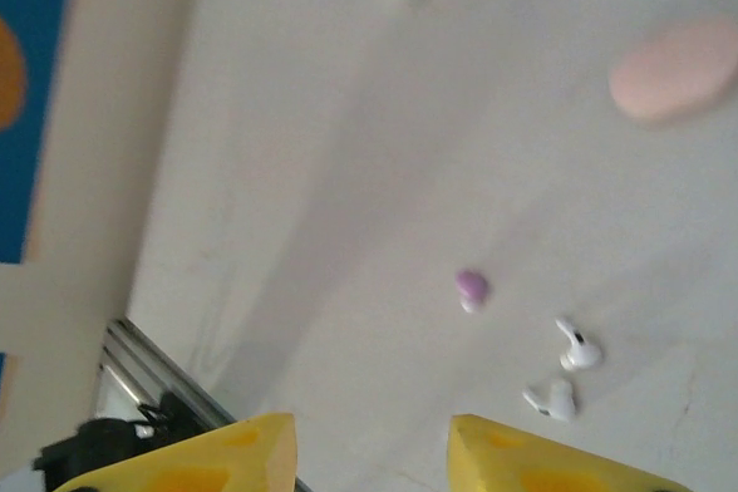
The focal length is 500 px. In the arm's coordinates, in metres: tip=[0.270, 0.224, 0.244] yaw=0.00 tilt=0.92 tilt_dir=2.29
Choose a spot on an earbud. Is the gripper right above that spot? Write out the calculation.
Earbud: at (556, 404)
Spot straight below the gripper: (649, 377)
Error right in the picture ~ -0.047 m
Error up in the picture ~ -0.017 m
Picture right, in the arm's axes = (cos(yaw), sin(yaw)) = (cos(0.00), sin(0.00)) = (1.000, 0.000)
Picture up, in the arm's axes = (-sin(yaw), cos(yaw)) = (0.000, 1.000)
Move = error right * picture right + error up * picture up = -0.047 * (1.000, 0.000) + (-0.017) * (0.000, 1.000) = (-0.047, -0.017) m
New position = tip + move = (0.270, 0.224) + (-0.047, -0.017) = (0.223, 0.207) m
Length of the move = sqrt((-0.047)**2 + (-0.017)**2) = 0.050 m
Lined up (within 0.02 m)? 0.050 >= 0.02, so no
